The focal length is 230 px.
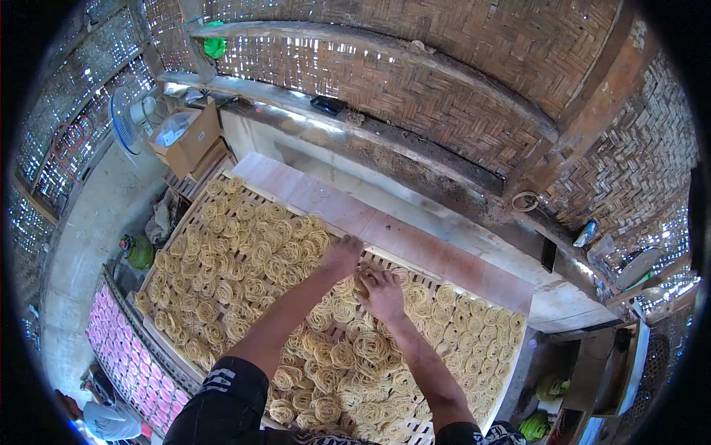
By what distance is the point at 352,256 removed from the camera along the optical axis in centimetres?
52.2

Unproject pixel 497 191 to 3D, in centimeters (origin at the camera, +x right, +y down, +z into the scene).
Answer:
(43.7, -8.6, 60.7)

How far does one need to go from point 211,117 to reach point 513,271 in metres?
1.40

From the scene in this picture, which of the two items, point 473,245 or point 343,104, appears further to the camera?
point 473,245

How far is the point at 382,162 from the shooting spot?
2.414 feet

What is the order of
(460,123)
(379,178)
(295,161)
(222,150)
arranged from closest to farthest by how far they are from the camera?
1. (460,123)
2. (379,178)
3. (295,161)
4. (222,150)

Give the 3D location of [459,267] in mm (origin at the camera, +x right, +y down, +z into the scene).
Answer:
(325, 151, 655)

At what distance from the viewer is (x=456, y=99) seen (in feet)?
1.66

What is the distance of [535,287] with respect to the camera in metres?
0.74

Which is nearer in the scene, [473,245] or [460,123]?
[460,123]

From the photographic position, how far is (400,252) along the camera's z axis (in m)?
0.65

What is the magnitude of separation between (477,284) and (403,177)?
0.42 meters

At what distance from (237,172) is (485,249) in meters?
0.95

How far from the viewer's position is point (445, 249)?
67.6 centimetres

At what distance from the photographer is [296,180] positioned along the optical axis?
0.72 meters

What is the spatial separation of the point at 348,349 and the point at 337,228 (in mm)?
329

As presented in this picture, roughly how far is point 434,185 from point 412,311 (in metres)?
0.40

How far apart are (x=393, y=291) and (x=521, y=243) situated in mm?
542

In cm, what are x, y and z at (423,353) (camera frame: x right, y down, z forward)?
(13.3, 26.8, 38.4)

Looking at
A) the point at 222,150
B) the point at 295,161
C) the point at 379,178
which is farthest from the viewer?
the point at 222,150

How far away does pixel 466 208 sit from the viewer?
0.69m

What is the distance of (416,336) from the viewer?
419 mm

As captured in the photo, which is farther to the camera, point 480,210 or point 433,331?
point 480,210
